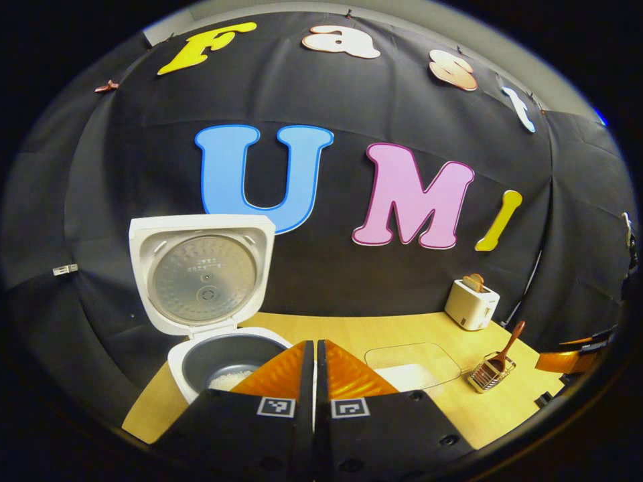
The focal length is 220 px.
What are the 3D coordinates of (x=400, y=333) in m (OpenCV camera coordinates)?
(0.260, 0.343, 0.612)

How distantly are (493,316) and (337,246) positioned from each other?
812 mm

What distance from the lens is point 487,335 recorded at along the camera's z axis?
1.747 ft

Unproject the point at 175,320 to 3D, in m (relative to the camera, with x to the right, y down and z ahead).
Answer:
(-0.245, 0.150, 0.275)

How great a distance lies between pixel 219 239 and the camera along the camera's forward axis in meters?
0.29

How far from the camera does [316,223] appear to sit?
0.52 m

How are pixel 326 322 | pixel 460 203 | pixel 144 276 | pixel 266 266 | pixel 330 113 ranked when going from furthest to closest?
pixel 326 322 > pixel 460 203 > pixel 330 113 > pixel 266 266 > pixel 144 276

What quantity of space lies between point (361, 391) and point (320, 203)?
1.524 feet

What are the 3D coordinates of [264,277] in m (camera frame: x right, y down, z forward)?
(-0.105, 0.077, 0.385)

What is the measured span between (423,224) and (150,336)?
39.01 inches

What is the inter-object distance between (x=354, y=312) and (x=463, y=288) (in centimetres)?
41.1

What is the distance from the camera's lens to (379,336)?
1.972 feet

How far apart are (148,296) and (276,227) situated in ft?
1.11

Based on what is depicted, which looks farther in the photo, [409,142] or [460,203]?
[460,203]

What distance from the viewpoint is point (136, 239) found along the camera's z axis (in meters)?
0.19

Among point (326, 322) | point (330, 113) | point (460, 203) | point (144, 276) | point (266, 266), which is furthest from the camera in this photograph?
point (326, 322)

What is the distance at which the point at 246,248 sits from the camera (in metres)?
0.34

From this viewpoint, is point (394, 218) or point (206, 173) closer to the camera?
point (206, 173)

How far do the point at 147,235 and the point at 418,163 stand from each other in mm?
579

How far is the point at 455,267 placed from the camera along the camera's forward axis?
24.50 inches

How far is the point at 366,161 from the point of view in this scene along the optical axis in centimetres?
46.7

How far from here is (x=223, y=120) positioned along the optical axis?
0.39m
